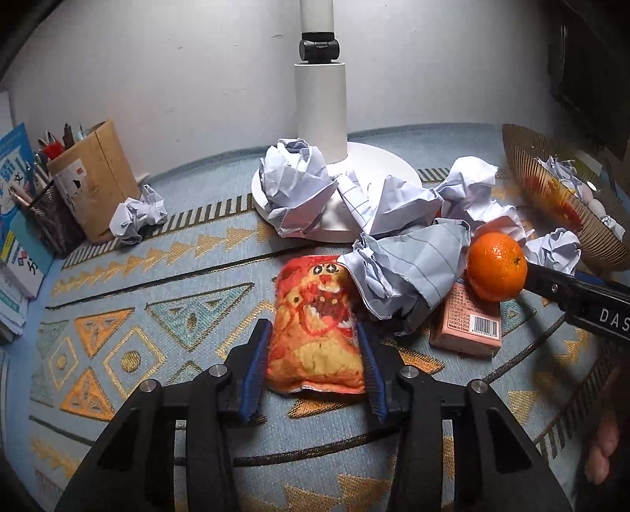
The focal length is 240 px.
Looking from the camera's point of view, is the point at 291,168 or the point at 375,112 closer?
the point at 291,168

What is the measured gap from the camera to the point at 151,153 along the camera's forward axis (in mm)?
234

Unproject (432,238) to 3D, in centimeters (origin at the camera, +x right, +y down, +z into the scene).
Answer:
(5.4, -1.1, 10.0)

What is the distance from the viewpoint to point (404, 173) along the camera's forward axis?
0.209 meters

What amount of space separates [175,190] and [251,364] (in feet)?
0.828

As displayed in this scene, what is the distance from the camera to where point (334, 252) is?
171 millimetres

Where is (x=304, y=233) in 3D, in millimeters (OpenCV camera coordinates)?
(-5, -19, 156)

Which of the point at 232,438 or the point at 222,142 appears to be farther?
the point at 222,142

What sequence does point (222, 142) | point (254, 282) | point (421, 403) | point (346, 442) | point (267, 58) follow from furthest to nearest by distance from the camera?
point (222, 142), point (267, 58), point (254, 282), point (346, 442), point (421, 403)

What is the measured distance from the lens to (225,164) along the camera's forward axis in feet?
0.882

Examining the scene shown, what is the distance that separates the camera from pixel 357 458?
87 mm

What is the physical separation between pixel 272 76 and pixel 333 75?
94 mm

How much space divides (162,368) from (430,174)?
309 millimetres

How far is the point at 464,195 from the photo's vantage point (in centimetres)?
11.6

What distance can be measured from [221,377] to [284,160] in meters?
0.117

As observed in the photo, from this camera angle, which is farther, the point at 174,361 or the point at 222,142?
the point at 222,142

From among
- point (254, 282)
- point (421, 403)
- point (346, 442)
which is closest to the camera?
point (421, 403)

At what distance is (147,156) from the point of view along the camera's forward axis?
0.234 m

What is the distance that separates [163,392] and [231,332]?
0.071 m

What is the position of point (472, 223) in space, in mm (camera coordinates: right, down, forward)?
(92, -23, 116)

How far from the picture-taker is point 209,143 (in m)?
0.251

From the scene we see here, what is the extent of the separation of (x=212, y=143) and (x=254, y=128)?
0.056 metres

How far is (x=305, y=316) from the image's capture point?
0.107 metres
